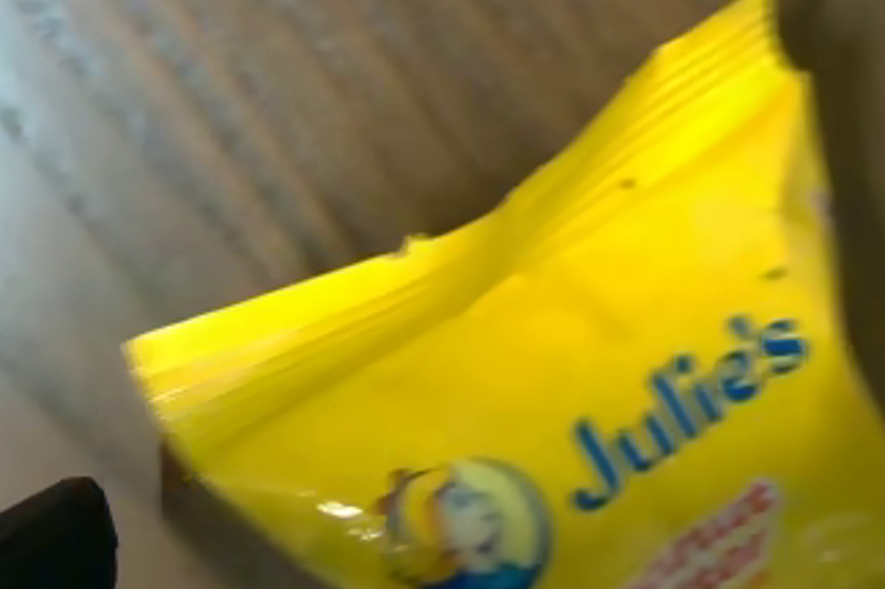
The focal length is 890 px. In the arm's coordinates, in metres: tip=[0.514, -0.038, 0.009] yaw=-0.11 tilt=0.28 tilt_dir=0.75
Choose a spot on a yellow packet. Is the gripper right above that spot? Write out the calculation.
Yellow packet: pixel (532, 420)
Where the gripper would land: (532, 546)
Offset right in the image: about -0.003 m
Offset up in the image: about 0.023 m
Image right, in the arm's axes = (cos(yaw), sin(yaw)) = (cos(-0.11), sin(-0.11)) = (0.994, -0.110)
Image up, in the arm's axes = (-sin(yaw), cos(yaw)) = (0.110, 0.994)
Move = offset right * image right + offset up * image up = -0.003 * (0.994, -0.110) + 0.023 * (0.110, 0.994) = (0.000, 0.023) m
Target = tip + move = (0.514, -0.038) + (0.000, 0.023) = (0.514, -0.015) m
Length of the move = sqrt(0.000^2 + 0.023^2) = 0.023 m
Lined up (within 0.02 m)? 0.023 >= 0.02, so no
